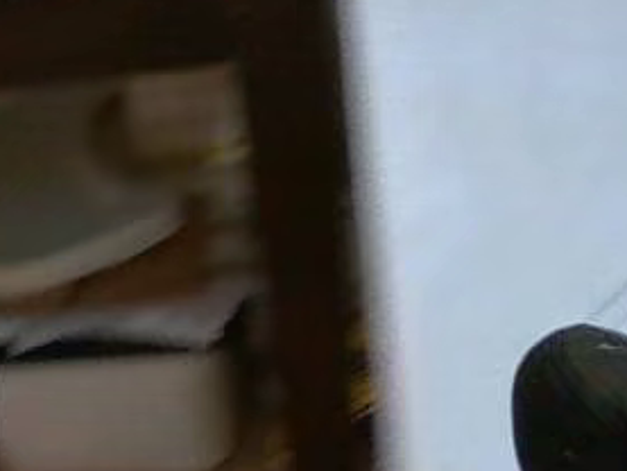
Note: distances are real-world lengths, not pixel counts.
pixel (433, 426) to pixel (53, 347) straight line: 827 millimetres.
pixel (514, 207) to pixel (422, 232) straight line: 24 millimetres.
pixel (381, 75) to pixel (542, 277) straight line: 111 millimetres.
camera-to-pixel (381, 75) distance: 297 millimetres.
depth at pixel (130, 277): 972 millimetres.
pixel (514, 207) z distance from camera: 231 millimetres.
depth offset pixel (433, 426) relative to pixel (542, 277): -36 millimetres.
